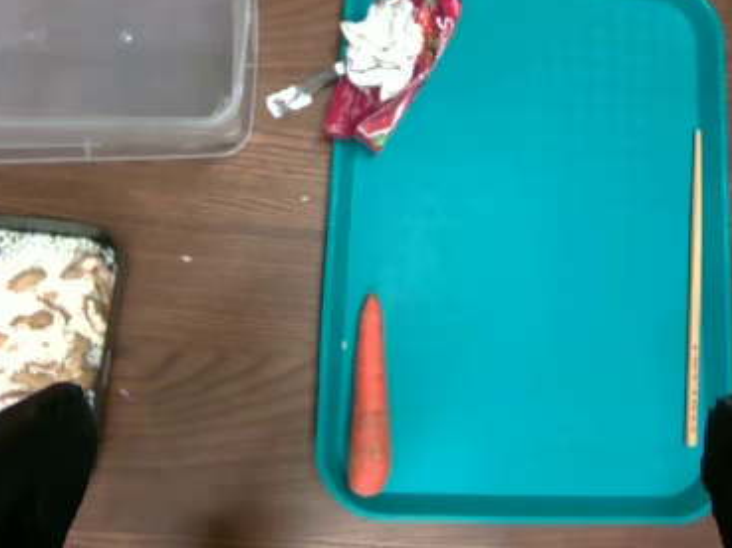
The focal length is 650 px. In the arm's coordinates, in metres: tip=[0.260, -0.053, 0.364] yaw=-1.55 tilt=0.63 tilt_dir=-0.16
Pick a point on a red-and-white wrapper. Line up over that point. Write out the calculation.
Red-and-white wrapper: pixel (366, 118)
Where the gripper would land: (327, 326)
Gap right in the image ≈ 0.022 m
Gap up in the image ≈ 0.146 m
Image right, in the arm's axes = (cos(yaw), sin(yaw)) = (cos(-1.55), sin(-1.55)) = (0.021, -1.000)
Image up, in the arm's axes = (-sin(yaw), cos(yaw)) = (1.000, 0.021)
Move = gap right × image right + gap up × image up = 0.022 × (0.021, -1.000) + 0.146 × (1.000, 0.021) = (0.146, -0.019) m
Goal = tip + move = (0.260, -0.053) + (0.146, -0.019) = (0.406, -0.072) m
Length of the move = √(0.146² + (-0.019)²) = 0.147 m
Lined up already (within 0.02 m)? 0.147 ≥ 0.02, so no
